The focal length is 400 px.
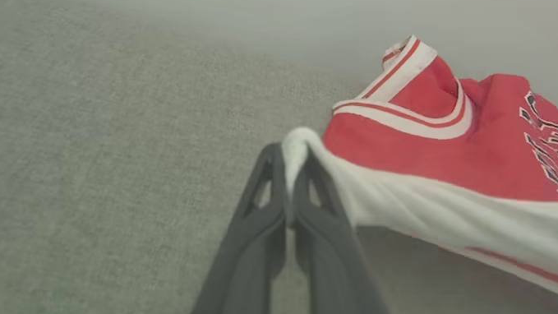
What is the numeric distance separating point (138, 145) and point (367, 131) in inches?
4.94

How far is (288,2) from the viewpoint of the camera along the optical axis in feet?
1.49

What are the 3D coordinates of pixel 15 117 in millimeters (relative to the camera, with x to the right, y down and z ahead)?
(-126, -19, 199)

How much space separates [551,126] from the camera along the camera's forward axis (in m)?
0.27

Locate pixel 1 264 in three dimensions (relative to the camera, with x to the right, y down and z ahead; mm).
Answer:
(-101, 39, 154)

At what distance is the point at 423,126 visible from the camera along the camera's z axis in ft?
0.81

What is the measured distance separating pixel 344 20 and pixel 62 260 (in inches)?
15.31

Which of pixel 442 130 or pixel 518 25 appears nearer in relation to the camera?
pixel 442 130

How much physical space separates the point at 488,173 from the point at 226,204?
0.496ft

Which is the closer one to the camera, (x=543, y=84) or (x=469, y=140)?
(x=469, y=140)

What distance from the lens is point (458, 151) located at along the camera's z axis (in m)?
0.24

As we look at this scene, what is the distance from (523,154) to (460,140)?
0.04 meters

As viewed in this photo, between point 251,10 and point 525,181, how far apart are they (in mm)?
355

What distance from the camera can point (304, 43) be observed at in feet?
1.60

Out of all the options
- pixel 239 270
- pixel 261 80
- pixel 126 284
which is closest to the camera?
pixel 239 270

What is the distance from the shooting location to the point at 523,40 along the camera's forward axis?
429mm

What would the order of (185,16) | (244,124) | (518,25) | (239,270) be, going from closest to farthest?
(239,270) < (244,124) < (518,25) < (185,16)

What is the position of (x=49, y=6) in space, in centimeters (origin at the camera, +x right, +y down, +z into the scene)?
(-15.4, -10.1, 27.0)

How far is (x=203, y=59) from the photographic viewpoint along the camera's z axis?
10.74 inches

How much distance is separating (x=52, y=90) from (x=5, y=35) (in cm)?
6.0

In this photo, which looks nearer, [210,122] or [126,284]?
[126,284]

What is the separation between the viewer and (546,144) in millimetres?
259

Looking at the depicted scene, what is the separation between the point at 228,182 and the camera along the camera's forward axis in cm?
20.5
